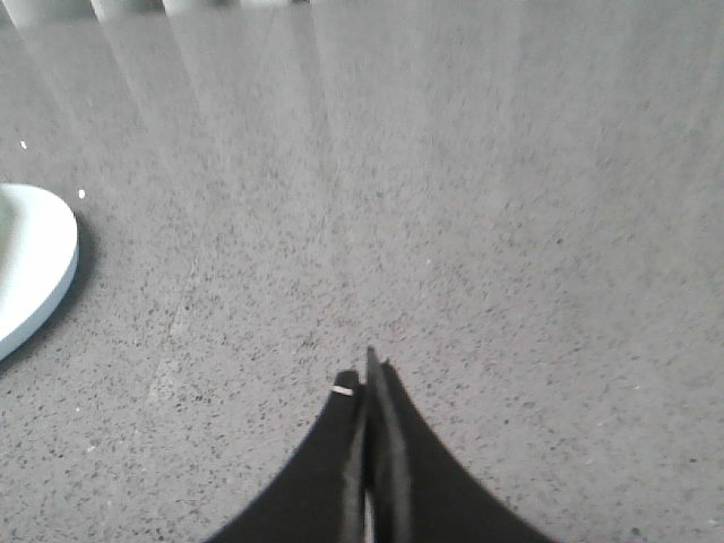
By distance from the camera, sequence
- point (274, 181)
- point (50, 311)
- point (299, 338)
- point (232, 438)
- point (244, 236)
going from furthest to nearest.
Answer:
point (274, 181)
point (244, 236)
point (50, 311)
point (299, 338)
point (232, 438)

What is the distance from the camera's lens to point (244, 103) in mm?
518

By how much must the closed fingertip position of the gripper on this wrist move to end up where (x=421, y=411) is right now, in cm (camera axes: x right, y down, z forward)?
(2.8, 4.4, 16.1)

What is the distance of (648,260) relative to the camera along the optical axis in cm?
33.5

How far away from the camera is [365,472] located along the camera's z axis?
0.090 meters

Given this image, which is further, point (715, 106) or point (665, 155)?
point (715, 106)

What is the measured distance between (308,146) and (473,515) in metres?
0.415

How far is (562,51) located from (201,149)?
34.6 centimetres

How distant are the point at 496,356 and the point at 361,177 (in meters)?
0.184

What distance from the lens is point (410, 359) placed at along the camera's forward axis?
30.0 cm

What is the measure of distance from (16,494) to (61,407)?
0.047m

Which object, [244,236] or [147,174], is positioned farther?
[147,174]

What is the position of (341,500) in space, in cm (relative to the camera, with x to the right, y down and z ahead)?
(-0.2, 3.0, 6.9)

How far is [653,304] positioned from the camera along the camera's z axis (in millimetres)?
311

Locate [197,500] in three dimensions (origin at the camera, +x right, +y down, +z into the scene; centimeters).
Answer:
(-7.3, 11.0, 25.6)

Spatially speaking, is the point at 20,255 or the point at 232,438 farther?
the point at 20,255

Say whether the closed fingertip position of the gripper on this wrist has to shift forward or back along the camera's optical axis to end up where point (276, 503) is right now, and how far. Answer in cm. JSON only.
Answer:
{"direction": "back", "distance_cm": 4.7}

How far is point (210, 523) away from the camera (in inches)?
9.77

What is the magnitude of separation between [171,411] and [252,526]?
24.7 centimetres

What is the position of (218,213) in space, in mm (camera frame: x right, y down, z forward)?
(-101, -33, 405)

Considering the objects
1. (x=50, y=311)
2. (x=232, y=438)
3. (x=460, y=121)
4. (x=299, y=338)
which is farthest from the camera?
(x=460, y=121)

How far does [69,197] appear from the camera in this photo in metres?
0.437

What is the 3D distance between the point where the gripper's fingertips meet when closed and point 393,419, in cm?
2.8

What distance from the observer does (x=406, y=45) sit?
57.1 centimetres

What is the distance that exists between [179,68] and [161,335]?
35.7 cm

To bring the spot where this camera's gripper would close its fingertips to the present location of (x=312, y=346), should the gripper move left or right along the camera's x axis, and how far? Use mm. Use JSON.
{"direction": "left", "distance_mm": 28}

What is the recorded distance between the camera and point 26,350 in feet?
1.081
